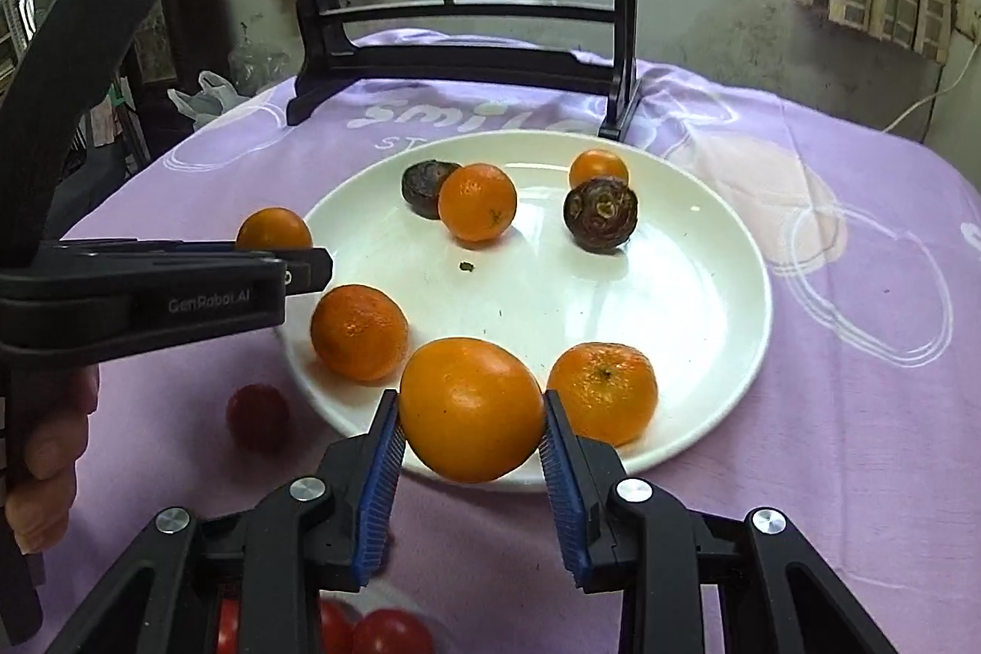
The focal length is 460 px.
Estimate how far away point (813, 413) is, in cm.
17.2
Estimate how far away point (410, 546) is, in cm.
15.6
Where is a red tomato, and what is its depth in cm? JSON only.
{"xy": [393, 643], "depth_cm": 11.1}
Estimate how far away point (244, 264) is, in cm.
11.0
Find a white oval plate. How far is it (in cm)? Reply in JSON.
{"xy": [684, 295], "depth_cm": 22.9}
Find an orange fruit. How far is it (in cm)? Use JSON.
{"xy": [471, 406], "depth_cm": 9.8}
